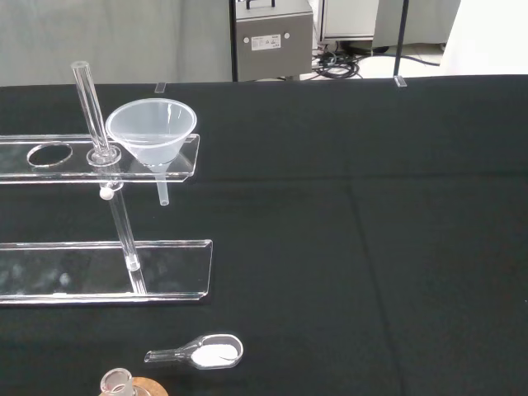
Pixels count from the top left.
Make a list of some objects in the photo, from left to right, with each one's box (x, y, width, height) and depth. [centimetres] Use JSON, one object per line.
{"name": "clear acrylic funnel stand", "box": [0, 62, 213, 242], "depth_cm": 51.4}
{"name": "white plastic funnel", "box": [106, 98, 91, 107], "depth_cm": 54.0}
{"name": "clear plastic scoop", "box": [144, 334, 99, 36], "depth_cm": 55.2}
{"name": "gray metal box", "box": [236, 0, 77, 81], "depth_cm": 192.8}
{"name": "black cable", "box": [313, 52, 46, 27], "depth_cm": 249.9}

